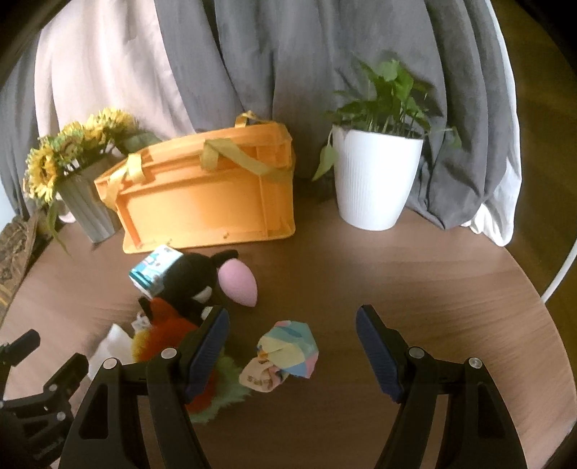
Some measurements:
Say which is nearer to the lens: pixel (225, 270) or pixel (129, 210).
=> pixel (225, 270)
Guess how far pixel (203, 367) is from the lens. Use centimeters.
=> approximately 7.3cm
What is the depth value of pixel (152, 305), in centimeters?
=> approximately 16.4cm
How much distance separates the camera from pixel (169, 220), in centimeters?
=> approximately 28.4cm
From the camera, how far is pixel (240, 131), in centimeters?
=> approximately 36.3cm
